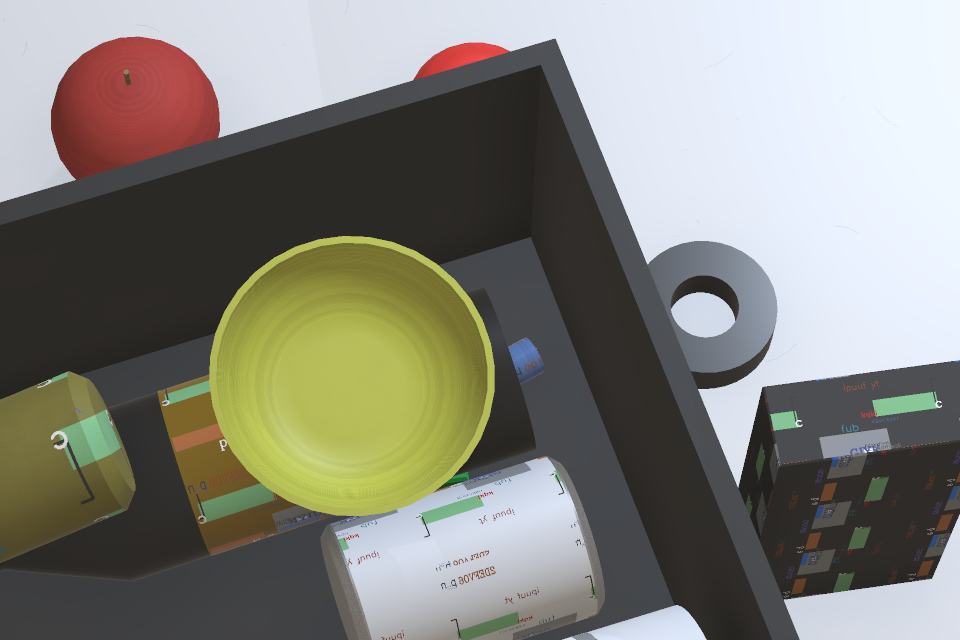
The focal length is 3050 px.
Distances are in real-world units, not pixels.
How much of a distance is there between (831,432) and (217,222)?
0.289 meters

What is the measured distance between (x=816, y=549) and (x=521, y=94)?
0.236 metres

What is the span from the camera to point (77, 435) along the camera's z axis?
1.242 m

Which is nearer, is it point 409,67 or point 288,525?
point 288,525

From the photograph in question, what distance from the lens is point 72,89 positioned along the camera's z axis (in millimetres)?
1416

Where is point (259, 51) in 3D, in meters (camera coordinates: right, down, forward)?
(-0.108, -0.132, 1.500)

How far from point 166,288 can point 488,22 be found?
238 mm

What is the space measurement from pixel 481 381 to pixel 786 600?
19.8 cm

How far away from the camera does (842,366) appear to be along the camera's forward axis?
56.42 inches

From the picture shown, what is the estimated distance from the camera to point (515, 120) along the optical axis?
4.405 ft

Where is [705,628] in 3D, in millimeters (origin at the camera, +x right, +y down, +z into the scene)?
(98, 134, 1325)

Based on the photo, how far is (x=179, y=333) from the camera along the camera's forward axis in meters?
1.421

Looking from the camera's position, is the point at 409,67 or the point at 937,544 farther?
the point at 409,67

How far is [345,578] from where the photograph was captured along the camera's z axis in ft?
4.288

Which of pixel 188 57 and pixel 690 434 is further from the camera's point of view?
pixel 188 57

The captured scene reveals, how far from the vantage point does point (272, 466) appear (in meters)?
1.278

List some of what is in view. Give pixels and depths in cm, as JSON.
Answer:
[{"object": "box", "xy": [855, 477], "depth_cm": 125.3}]

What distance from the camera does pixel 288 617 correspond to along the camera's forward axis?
1375mm
